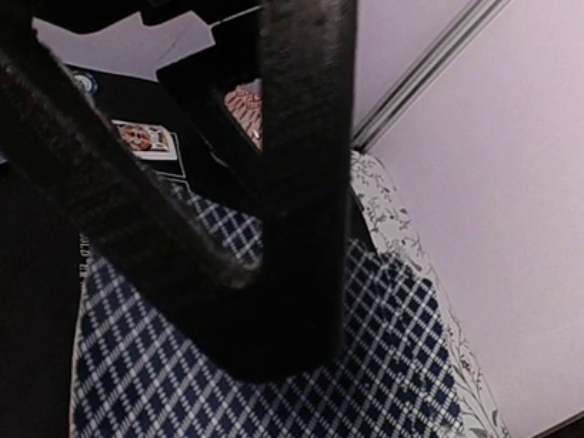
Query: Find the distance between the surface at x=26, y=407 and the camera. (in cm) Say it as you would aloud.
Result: twenty-seven centimetres
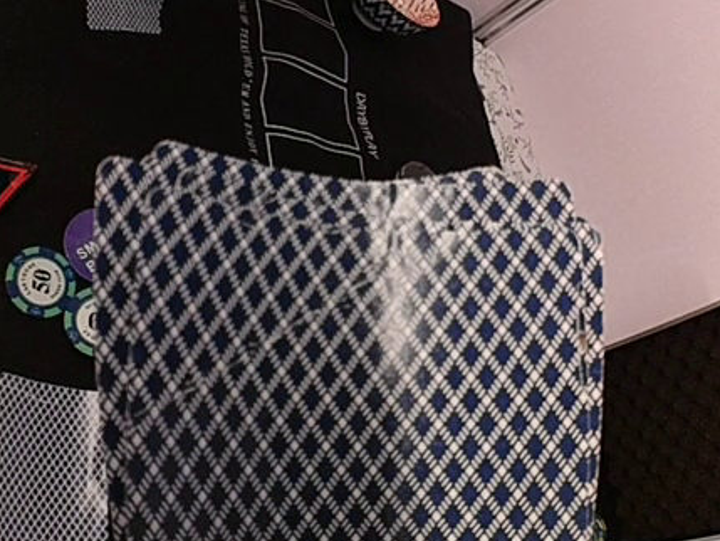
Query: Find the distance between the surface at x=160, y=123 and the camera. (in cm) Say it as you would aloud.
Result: thirty-six centimetres
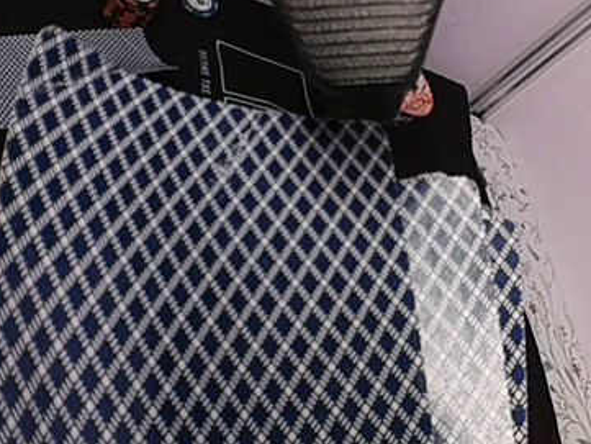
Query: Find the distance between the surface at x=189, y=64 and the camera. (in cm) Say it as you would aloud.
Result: forty-four centimetres
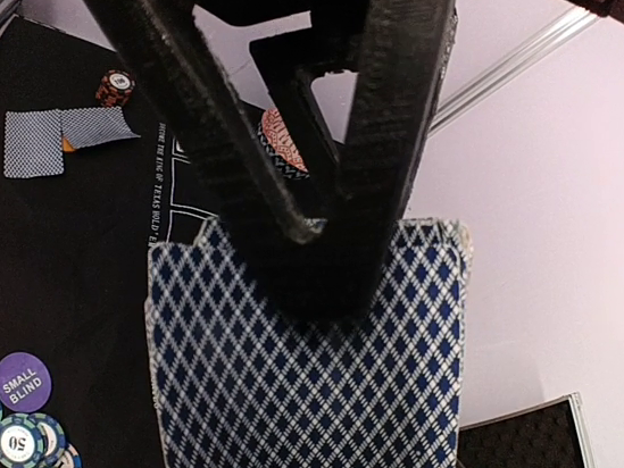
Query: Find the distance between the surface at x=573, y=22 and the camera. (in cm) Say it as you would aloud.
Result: fifty centimetres
